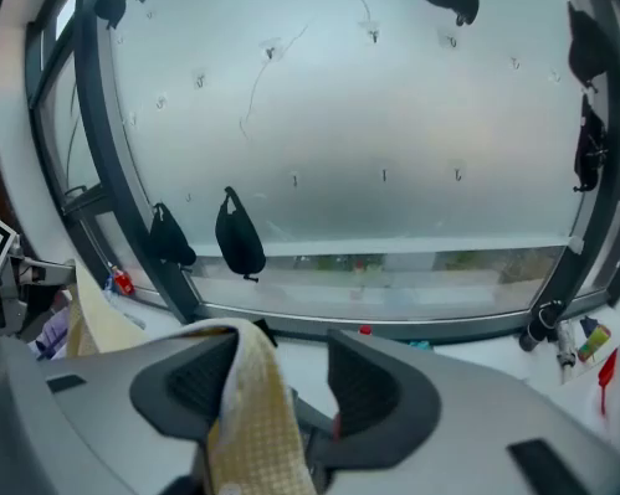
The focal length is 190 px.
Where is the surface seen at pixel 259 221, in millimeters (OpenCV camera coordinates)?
(-146, -75, 524)

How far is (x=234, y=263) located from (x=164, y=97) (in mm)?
538

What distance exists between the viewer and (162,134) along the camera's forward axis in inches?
15.82

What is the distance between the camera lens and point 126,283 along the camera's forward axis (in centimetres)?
89.2

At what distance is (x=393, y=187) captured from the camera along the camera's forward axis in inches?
16.81

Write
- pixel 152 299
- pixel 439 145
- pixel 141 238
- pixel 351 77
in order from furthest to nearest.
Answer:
pixel 152 299, pixel 141 238, pixel 439 145, pixel 351 77

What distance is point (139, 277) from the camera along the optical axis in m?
0.92

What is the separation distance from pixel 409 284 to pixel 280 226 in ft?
1.55

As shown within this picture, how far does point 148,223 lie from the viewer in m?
0.56

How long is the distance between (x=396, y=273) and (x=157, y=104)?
2.963 feet

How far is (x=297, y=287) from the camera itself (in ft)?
2.27

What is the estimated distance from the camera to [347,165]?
0.41m

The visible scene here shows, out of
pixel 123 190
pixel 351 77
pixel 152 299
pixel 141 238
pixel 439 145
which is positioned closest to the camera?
pixel 351 77

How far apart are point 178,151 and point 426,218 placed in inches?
28.02

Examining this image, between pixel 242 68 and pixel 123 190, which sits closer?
pixel 242 68

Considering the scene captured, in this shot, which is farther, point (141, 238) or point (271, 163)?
point (141, 238)

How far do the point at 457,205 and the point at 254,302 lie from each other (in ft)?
2.62

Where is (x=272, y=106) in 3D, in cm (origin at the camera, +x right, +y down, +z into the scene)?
(-7.6, -31.9, 35.5)

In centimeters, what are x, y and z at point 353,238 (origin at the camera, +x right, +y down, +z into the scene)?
(11.9, -2.3, 51.5)

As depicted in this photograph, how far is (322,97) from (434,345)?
86.0 centimetres

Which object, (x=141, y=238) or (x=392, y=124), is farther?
(x=141, y=238)

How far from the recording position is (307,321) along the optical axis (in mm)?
751

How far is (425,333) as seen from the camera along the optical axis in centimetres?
63.6
